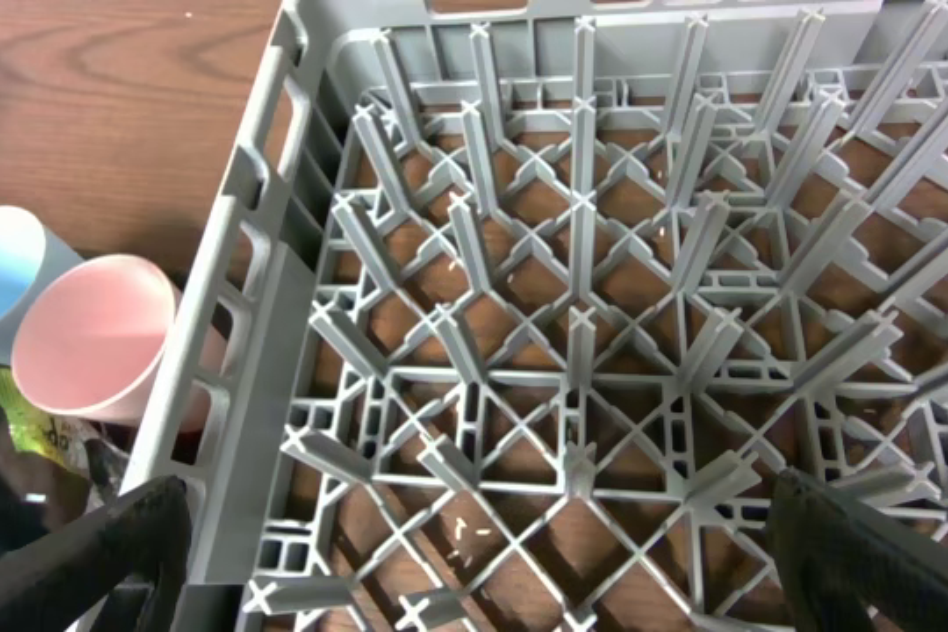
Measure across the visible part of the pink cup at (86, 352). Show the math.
Actual span ≈ 7.6 cm
Opposite edges: (66, 415), (118, 255)
Span in the image = √((118 - 66)² + (415 - 255)²) = 168 px
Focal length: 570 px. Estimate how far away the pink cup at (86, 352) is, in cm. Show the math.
Depth = focal length · actual span / span in the image = 570 · 7.6 / 168 = 25.8 cm
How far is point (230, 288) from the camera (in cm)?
25.8
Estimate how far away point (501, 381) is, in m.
0.291
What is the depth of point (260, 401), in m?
0.272
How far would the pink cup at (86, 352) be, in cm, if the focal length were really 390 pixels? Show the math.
Depth = focal length · actual span / span in the image = 390 · 7.6 / 168 = 17.6 cm
